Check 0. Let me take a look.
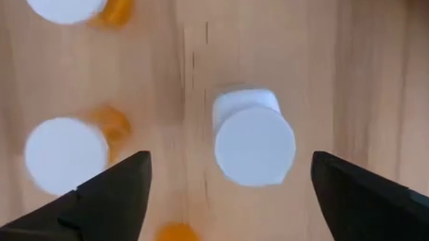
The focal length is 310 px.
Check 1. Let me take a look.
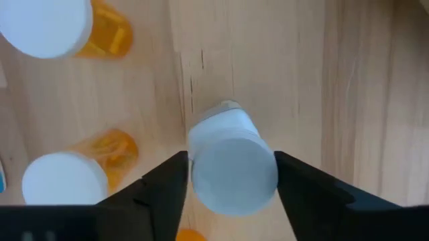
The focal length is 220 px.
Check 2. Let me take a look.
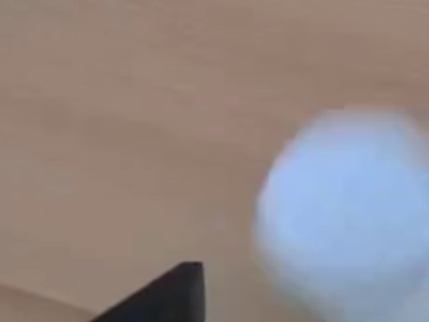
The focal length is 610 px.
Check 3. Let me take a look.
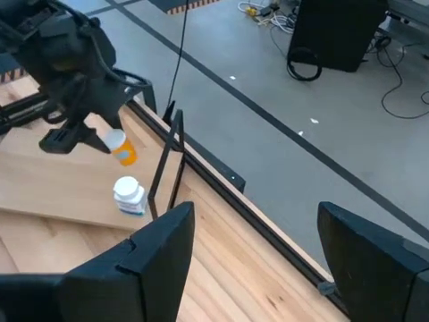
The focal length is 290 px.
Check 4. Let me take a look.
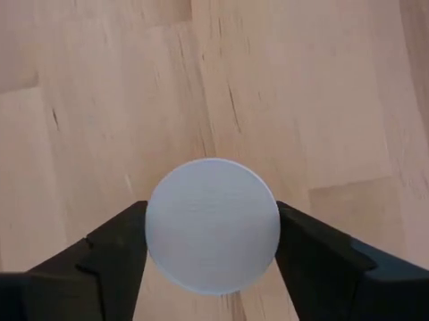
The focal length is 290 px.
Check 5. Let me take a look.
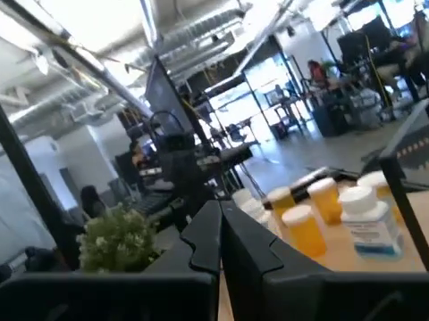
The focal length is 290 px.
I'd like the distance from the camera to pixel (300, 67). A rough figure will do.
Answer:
4732 mm.
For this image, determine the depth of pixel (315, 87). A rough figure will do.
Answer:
4632 mm.
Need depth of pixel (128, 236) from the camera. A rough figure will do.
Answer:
610 mm.
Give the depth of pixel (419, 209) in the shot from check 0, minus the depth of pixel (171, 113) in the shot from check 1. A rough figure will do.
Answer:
-108 mm.
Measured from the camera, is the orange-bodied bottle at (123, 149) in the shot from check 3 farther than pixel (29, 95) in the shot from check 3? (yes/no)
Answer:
No.
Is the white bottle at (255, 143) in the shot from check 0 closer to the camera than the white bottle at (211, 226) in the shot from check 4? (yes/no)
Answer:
No.
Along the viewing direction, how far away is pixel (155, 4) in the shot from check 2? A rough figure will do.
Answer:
236 mm.
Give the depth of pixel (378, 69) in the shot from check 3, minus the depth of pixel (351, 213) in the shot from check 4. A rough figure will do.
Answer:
2292 mm.
